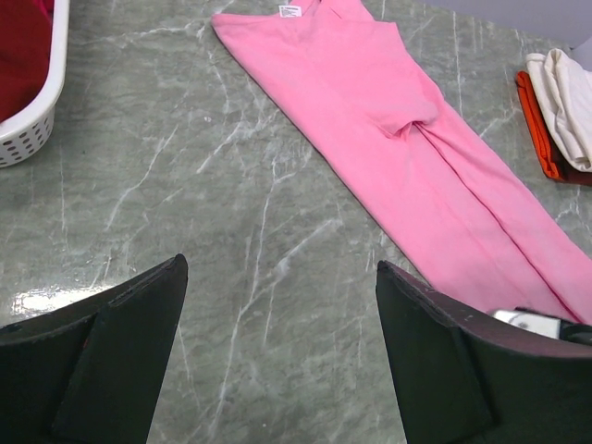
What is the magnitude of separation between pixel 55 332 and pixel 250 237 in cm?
29.9

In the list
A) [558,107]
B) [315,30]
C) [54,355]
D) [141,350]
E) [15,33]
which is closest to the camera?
[54,355]

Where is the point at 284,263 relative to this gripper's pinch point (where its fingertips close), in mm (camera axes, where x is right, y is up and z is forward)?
(-5, -23, 228)

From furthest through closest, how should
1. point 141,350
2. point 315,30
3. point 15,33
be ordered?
point 315,30, point 15,33, point 141,350

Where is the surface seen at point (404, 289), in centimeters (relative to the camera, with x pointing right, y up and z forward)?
(3.4, -2.0, 11.1)

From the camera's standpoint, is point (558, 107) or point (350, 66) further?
point (558, 107)

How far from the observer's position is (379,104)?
48.5 centimetres

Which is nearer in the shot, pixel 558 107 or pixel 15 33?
pixel 15 33

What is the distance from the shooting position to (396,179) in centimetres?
46.2

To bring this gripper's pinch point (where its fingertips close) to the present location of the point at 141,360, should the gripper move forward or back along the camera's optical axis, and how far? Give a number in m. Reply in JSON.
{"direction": "back", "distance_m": 0.042}

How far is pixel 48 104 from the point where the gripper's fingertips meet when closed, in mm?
225

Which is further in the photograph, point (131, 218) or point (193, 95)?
point (193, 95)

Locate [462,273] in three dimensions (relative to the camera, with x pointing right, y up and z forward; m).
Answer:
(0.215, -0.063, 0.460)

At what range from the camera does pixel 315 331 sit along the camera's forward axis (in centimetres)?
36.7

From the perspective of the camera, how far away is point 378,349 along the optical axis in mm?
386

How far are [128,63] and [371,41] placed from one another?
1.095 ft

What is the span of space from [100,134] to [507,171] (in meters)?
0.548

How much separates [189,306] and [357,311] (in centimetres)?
17.6

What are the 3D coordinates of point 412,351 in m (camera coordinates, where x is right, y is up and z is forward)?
(0.034, -0.037, 0.104)

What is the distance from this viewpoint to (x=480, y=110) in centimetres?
58.1

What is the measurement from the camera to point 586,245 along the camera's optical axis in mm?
574

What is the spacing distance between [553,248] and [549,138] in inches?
7.56

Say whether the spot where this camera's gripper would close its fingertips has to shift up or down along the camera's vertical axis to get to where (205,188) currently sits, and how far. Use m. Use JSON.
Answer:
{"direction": "up", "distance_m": 0.055}

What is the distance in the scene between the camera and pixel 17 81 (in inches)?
10.09

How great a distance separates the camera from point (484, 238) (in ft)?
1.619

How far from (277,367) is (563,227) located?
514mm

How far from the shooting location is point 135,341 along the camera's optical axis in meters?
0.103
